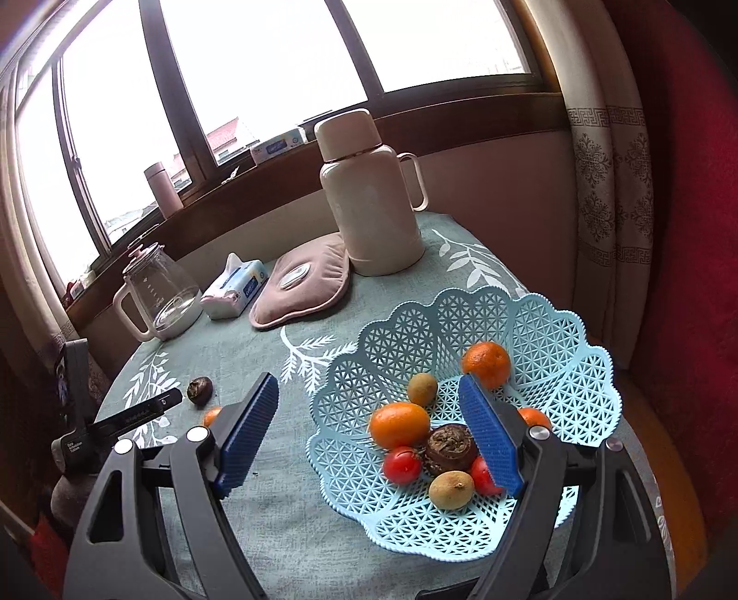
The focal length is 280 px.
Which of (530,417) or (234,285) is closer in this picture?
(530,417)

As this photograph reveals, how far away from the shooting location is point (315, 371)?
0.997 ft

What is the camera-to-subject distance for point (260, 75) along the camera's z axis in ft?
1.839

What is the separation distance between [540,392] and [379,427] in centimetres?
13.1

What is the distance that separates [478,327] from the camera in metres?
0.244

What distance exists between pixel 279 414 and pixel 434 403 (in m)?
0.159

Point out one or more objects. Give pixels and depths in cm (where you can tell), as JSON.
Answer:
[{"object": "brown water chestnut", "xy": [450, 448]}, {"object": "light blue lattice basket", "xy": [568, 333], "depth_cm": 17.7}, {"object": "loose chestnut", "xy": [199, 390], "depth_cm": 31.6}]

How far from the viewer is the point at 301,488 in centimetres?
19.6

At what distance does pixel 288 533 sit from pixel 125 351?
104.6 centimetres

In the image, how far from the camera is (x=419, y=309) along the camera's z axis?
0.847 feet

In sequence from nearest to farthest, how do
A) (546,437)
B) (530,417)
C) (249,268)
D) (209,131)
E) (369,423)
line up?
(546,437) → (530,417) → (369,423) → (249,268) → (209,131)

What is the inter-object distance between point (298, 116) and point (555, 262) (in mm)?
896

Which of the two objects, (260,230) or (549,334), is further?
(260,230)

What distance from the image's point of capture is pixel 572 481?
0.056 metres

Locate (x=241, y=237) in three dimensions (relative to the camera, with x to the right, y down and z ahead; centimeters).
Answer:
(-31.5, -16.4, 65.4)

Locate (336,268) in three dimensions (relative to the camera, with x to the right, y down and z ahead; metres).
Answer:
(-0.046, -0.052, 0.429)

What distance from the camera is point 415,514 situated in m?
0.141

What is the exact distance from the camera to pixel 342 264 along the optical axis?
44.6 cm
